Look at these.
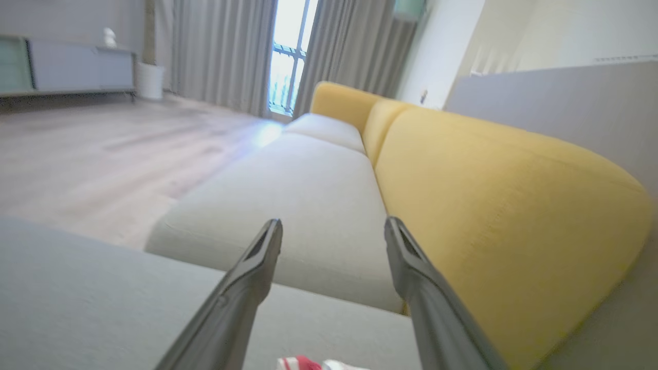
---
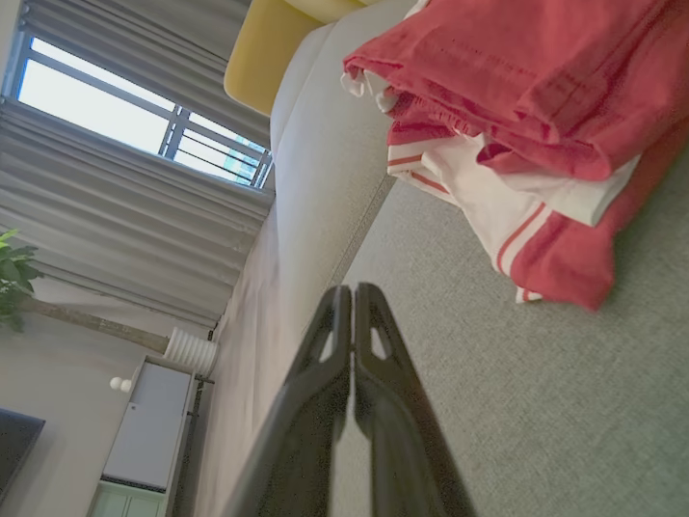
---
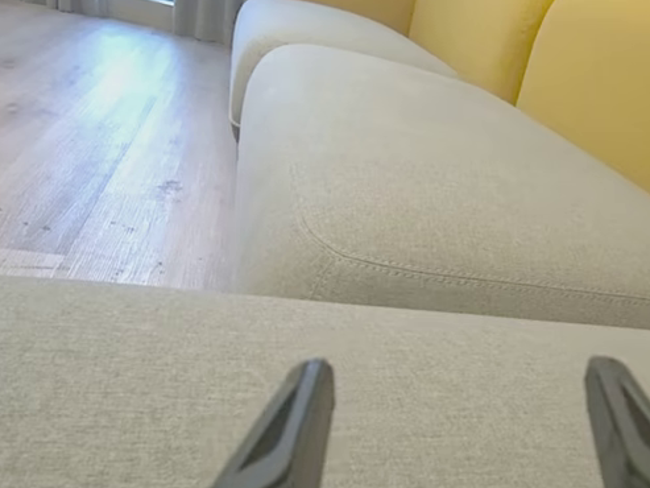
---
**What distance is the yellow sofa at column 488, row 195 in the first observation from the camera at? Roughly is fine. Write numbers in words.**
forty-three centimetres

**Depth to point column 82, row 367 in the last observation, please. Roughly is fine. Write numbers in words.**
twenty-five centimetres

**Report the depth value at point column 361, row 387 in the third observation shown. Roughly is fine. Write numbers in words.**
twenty-six centimetres

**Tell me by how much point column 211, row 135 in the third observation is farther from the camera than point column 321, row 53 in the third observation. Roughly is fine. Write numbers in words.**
sixty-two centimetres

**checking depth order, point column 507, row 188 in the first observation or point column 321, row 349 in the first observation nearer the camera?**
point column 321, row 349 in the first observation

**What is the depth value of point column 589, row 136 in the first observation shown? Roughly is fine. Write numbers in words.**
fifty-eight centimetres

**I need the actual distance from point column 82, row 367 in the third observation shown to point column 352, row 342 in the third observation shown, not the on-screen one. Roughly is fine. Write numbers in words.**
eleven centimetres

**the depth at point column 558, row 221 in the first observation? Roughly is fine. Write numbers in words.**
thirty-nine centimetres

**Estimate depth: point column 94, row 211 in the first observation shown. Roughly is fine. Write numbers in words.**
ninety-seven centimetres

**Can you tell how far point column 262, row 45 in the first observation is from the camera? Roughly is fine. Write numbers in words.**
three hundred twelve centimetres

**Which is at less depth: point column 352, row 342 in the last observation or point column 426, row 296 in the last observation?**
point column 352, row 342 in the last observation

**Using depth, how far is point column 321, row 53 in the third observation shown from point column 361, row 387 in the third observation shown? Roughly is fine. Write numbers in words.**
one hundred seventeen centimetres

